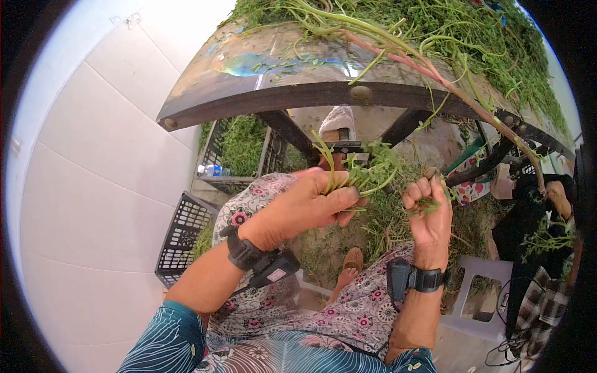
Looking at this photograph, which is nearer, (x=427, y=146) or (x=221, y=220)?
(x=221, y=220)

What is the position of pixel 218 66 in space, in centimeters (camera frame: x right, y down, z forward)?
(-15.1, -24.0, 28.3)

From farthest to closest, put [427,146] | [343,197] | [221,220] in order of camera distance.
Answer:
[427,146] → [221,220] → [343,197]

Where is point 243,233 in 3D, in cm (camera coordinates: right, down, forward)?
(-6.0, 4.5, 20.2)

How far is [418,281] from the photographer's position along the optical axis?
22.2cm

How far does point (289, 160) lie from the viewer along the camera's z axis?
100.9cm

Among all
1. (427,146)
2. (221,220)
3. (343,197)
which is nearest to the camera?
(343,197)

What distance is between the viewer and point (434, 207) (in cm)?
21.3

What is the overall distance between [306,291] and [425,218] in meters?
0.740

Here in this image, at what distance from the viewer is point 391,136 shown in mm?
432

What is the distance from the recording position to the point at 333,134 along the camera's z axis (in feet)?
1.884

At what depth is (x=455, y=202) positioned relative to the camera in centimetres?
75.7

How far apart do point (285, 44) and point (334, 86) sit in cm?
14.4

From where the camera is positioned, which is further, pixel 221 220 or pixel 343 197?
pixel 221 220

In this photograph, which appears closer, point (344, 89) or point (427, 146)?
point (344, 89)

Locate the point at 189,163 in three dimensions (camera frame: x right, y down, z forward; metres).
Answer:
(-0.743, -0.197, 1.151)

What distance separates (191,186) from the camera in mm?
1172

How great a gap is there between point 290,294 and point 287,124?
37.0 centimetres

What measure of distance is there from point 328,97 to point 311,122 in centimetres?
93.6

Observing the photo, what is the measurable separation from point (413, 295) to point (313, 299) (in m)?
0.674

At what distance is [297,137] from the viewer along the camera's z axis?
18.17 inches

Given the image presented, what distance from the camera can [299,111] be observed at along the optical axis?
112.7 cm

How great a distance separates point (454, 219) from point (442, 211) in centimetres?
82.4
